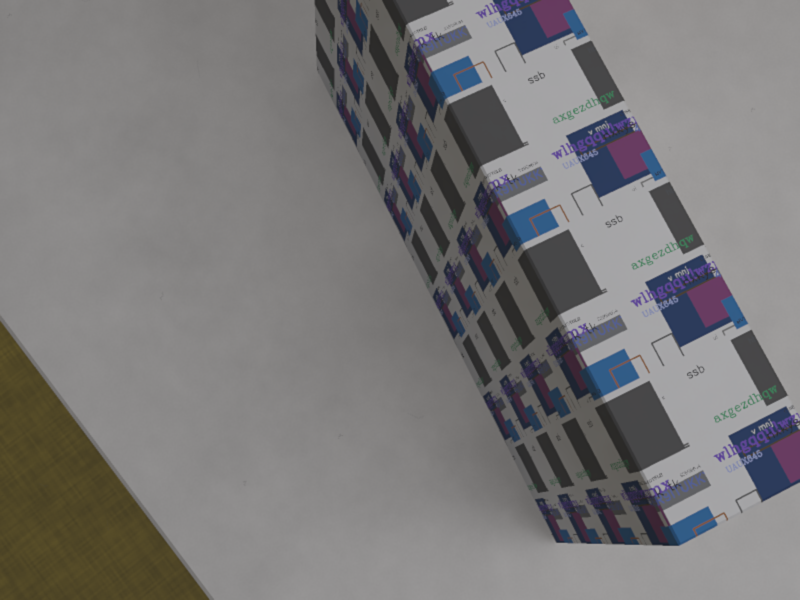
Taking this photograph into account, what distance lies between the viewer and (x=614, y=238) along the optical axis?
0.39 meters

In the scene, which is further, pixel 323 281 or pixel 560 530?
pixel 323 281

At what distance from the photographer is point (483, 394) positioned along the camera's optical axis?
1.904 feet

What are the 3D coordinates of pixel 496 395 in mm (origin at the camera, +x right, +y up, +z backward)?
(47, -47, -549)

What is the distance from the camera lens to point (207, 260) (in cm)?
59.4

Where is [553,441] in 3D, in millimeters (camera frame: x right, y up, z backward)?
(65, -60, -476)

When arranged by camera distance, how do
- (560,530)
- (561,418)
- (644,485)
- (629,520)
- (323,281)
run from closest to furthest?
1. (644,485)
2. (629,520)
3. (561,418)
4. (560,530)
5. (323,281)

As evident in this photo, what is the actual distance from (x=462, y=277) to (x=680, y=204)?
13.1 cm

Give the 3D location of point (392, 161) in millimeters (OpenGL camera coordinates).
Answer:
(-4, 66, -534)

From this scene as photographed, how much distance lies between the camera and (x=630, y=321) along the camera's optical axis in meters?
0.38

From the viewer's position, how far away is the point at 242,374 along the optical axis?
0.58 metres

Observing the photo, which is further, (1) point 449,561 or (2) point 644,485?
(1) point 449,561

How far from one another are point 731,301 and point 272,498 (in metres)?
0.28

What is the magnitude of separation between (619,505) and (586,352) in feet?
0.24

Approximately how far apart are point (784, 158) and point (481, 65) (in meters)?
0.29

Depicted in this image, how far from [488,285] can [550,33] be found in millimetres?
108

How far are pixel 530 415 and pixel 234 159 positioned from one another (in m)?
0.22

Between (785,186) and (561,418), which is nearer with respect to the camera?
(561,418)

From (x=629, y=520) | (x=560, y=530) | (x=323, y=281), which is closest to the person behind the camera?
(x=629, y=520)

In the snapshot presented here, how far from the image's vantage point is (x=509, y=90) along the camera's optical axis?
0.40 metres

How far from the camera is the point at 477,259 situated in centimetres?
45.9

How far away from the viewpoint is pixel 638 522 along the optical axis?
0.41m

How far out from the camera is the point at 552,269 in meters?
0.39
